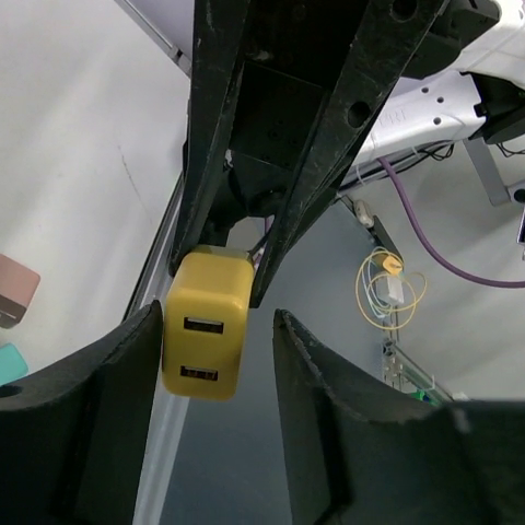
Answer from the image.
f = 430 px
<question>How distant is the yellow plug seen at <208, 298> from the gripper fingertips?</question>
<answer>2.0 centimeters</answer>
